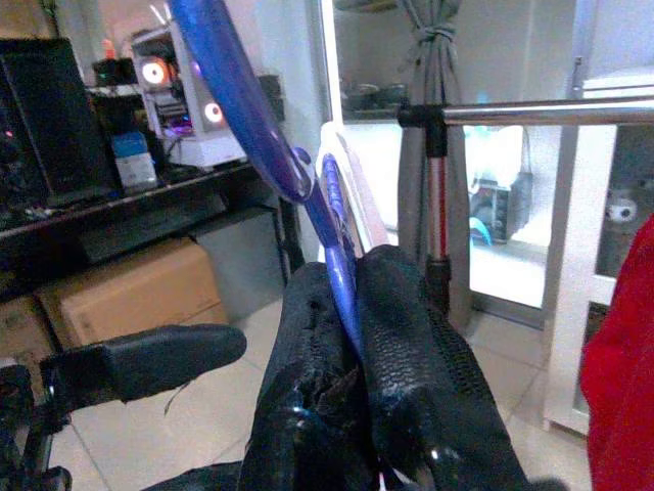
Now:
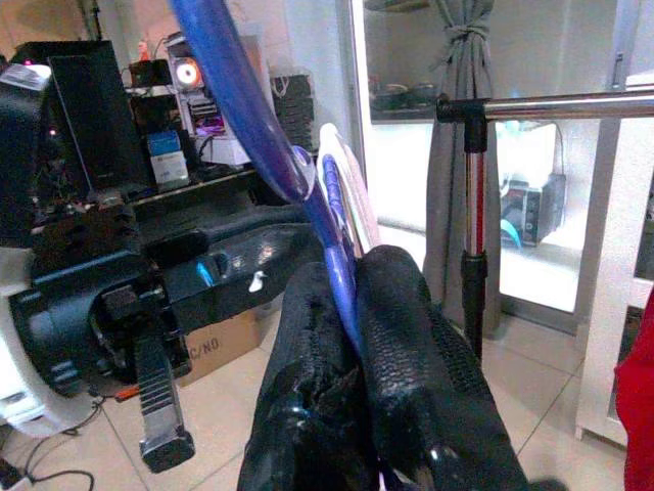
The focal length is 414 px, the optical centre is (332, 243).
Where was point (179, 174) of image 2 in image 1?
[146, 176]
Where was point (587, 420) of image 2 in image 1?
[553, 413]
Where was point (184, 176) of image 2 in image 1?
[152, 178]
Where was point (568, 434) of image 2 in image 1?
[537, 427]
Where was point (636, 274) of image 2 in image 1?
[596, 271]
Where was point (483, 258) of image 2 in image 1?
[446, 260]
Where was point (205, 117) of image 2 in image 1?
[174, 117]
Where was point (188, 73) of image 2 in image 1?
[154, 72]
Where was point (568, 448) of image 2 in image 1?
[537, 440]
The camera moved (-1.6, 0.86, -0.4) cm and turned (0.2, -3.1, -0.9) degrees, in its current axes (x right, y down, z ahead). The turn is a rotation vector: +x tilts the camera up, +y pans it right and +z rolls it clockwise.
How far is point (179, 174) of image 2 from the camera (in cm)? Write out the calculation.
In image 1: (146, 176)
Lens distortion: small
With the camera's turn undone = (146, 176) rotated by (-0.2, 3.1, 0.9) degrees = (173, 176)
Disparity in x = 173 - 179 = -6 px, too small to triangulate
Depth by eye: about 129.5 cm
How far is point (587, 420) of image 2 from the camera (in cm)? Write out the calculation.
In image 1: (553, 413)
Lens distortion: small
With the camera's turn undone = (553, 413) rotated by (-0.2, 3.1, 0.9) degrees = (580, 424)
Disparity in x = 580 - 587 = -7 px, too small to triangulate
Depth by eye: about 101.1 cm
